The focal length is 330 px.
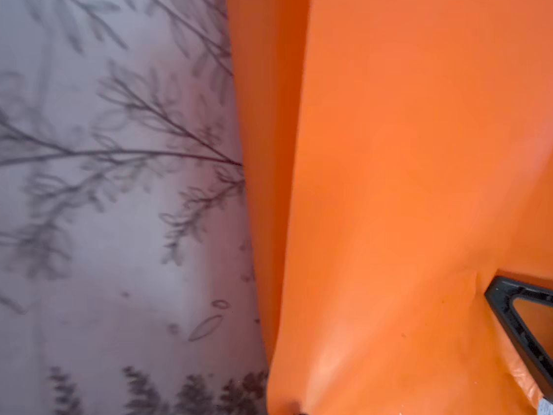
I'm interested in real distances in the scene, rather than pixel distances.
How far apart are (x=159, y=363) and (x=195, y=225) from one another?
0.030 meters

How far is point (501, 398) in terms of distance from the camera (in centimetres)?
19.2

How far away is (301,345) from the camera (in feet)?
0.303

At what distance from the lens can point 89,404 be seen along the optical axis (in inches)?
2.50

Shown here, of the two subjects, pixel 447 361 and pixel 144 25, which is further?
pixel 447 361

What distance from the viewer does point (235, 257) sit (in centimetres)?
8.6

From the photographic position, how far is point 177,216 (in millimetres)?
76

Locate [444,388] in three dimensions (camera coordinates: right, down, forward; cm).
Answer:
(8.4, 8.5, 15.2)

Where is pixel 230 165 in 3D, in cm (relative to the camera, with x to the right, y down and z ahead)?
(-1.1, -0.9, 8.5)

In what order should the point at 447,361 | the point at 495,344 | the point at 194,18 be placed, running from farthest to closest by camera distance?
the point at 495,344 → the point at 447,361 → the point at 194,18

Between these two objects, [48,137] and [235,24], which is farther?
[235,24]

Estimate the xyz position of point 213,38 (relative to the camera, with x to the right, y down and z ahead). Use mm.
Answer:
(-14, -36, 83)

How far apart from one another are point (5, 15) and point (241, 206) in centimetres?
5.3

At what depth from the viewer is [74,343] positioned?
6.3 cm

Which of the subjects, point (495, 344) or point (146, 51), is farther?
point (495, 344)

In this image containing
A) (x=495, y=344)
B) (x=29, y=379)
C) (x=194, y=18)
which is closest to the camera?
(x=29, y=379)

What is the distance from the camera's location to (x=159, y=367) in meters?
0.072

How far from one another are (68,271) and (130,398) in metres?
0.028

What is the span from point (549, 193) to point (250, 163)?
21.4 centimetres

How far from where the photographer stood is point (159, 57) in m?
0.074

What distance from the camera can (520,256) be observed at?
201 millimetres
